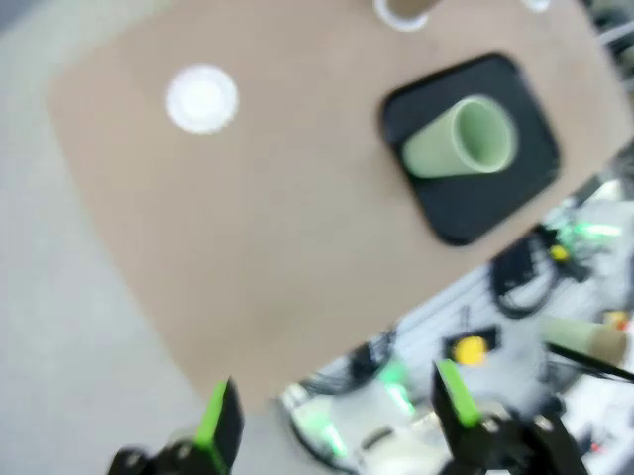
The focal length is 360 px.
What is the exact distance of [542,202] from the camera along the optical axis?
0.571 metres

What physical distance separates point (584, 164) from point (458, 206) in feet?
1.180

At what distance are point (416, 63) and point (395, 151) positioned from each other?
161 mm

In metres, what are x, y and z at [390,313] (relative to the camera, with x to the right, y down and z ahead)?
(0.111, 0.104, 0.528)

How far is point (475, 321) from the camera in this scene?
72.1 centimetres

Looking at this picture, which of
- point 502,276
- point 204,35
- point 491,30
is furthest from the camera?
point 502,276

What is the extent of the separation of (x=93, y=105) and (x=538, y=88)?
0.782 metres

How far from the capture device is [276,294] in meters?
0.498

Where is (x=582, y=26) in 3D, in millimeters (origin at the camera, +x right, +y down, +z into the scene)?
(670, -549, 599)

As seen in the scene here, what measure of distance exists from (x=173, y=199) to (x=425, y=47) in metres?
0.462

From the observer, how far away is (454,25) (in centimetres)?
52.9

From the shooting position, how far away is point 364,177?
511 millimetres

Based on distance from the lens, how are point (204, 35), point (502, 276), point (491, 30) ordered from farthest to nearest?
point (502, 276), point (491, 30), point (204, 35)

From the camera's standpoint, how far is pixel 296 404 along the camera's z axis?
65.2cm

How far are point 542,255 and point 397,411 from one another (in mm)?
503

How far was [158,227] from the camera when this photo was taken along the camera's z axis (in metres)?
0.464

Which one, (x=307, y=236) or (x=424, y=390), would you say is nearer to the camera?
(x=307, y=236)

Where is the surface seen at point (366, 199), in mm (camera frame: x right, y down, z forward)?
(71, -64, 513)

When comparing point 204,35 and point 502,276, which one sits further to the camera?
point 502,276

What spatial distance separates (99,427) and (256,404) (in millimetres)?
520

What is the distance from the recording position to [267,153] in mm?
485

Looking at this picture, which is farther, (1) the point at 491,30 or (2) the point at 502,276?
(2) the point at 502,276

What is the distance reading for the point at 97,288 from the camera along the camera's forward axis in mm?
681
